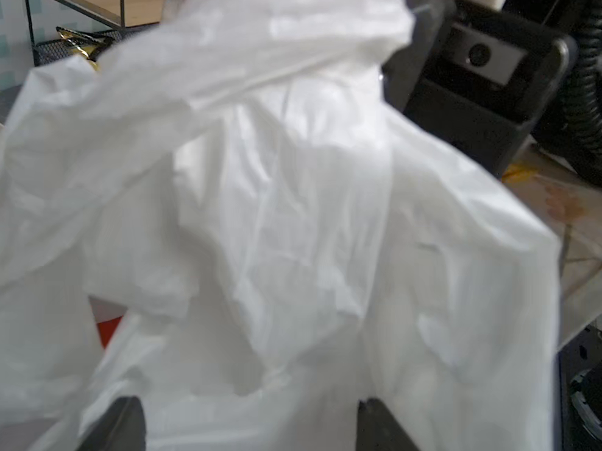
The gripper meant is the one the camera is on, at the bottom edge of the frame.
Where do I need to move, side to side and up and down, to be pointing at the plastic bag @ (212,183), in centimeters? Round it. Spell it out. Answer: one centimetre left; six centimetres up
